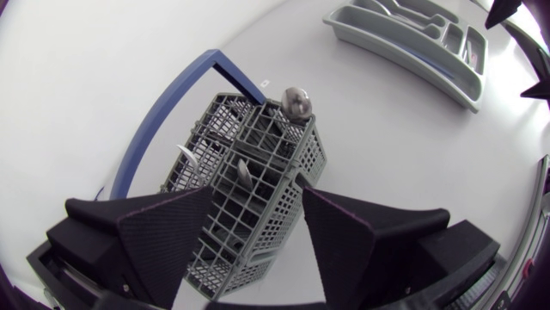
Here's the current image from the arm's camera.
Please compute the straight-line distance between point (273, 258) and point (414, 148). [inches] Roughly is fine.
10
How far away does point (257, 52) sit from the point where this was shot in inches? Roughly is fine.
19
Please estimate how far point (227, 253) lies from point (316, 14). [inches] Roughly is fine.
23
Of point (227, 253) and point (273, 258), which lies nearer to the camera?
point (227, 253)
